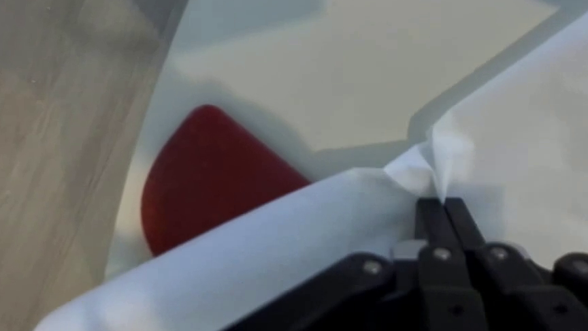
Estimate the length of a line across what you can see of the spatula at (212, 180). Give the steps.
Real size ~ 3.7 cm
Edges: (184, 120), (231, 219)
Size in pixels = sqrt((231 - 184)**2 + (219 - 120)**2) = 110 px
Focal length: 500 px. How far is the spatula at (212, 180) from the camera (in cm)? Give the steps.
Distance from the camera = focal length * real size / size in pixels = 500 * 3.7 / 110 = 16.8 cm
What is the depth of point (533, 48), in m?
0.17
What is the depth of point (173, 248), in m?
0.17
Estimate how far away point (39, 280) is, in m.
1.07
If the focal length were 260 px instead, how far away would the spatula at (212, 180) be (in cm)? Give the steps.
Distance from the camera = focal length * real size / size in pixels = 260 * 3.7 / 110 = 8.7 cm
